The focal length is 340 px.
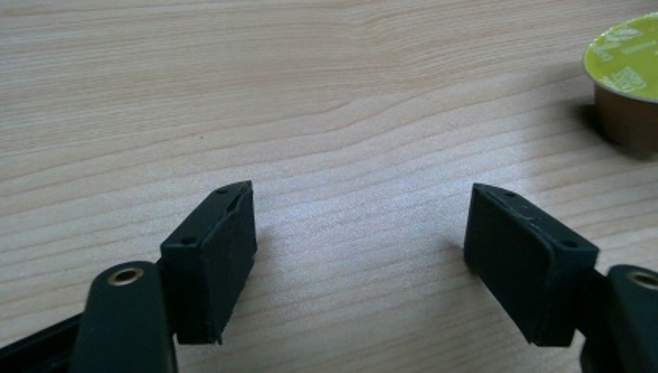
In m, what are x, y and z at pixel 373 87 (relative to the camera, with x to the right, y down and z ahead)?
(0.019, -0.041, 0.141)

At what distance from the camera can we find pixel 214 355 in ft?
0.301

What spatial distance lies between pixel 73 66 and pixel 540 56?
0.209 m

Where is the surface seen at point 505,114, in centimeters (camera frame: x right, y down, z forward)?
(7.2, -2.9, 13.5)

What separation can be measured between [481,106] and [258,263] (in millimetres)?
107

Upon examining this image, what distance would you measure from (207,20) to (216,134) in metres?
0.070

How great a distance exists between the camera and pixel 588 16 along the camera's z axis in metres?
0.168

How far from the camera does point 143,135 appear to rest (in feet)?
0.418

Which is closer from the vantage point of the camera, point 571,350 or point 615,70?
point 571,350

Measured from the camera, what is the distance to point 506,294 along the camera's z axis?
2.89 inches

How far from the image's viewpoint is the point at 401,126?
13.1 centimetres

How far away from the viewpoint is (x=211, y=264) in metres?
0.064

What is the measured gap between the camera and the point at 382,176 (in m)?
0.120

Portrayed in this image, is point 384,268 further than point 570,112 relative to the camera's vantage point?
No

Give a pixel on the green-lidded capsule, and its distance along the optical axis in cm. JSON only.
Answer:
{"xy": [627, 86], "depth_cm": 11.9}

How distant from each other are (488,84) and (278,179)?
0.099 meters

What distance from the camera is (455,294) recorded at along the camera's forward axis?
0.100 metres
